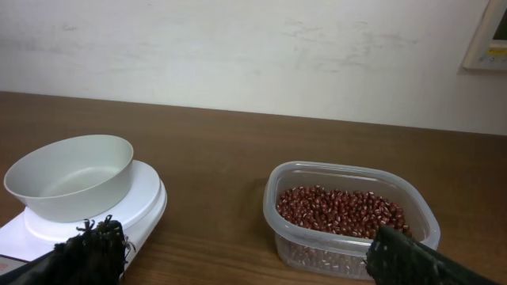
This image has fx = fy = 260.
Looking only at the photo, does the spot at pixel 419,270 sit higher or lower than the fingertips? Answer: lower
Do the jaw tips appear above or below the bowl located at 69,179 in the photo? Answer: below
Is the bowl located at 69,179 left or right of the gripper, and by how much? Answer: 230mm left
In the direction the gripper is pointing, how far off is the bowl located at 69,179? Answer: 198mm
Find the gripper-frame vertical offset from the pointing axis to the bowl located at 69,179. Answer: 104mm down
